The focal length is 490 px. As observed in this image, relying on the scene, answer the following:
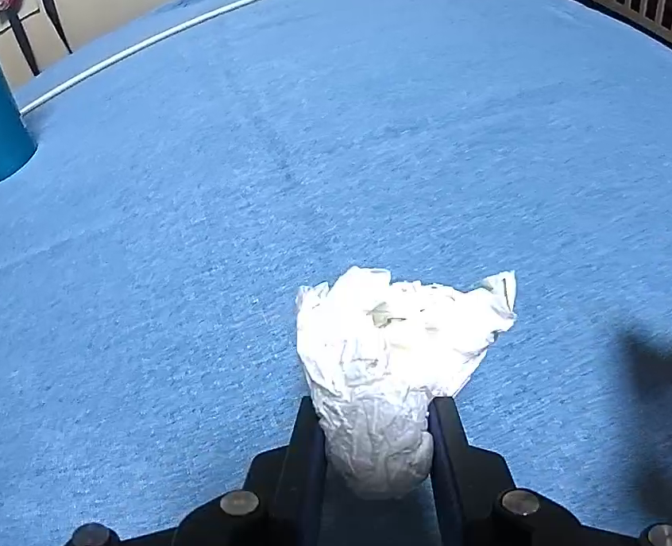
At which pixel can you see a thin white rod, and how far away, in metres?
[174,31], 0.530 metres

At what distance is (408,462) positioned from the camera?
10.5cm

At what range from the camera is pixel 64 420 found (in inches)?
7.42

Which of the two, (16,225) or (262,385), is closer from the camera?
(262,385)

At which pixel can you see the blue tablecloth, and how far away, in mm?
(294, 155), 299 mm

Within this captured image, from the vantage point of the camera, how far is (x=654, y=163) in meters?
0.26

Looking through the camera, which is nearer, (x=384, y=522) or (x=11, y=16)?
(x=384, y=522)

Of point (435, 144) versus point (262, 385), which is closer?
point (262, 385)

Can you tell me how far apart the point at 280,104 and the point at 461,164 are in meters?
0.15

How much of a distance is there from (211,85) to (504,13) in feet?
1.06

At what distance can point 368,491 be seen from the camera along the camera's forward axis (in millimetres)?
110

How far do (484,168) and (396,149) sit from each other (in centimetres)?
5.6

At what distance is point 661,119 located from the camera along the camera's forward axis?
29.6 cm

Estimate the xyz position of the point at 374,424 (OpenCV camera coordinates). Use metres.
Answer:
(0.008, 0.034, 0.106)

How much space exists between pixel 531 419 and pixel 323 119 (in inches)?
9.51

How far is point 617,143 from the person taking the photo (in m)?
0.28

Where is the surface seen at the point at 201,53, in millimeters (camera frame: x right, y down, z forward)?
(-143, -229, 463)

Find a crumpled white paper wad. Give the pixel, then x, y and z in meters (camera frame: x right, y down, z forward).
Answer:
(397, 354), at (0.014, 0.019, 0.111)

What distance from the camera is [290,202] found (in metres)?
0.27

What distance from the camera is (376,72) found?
1.219 ft
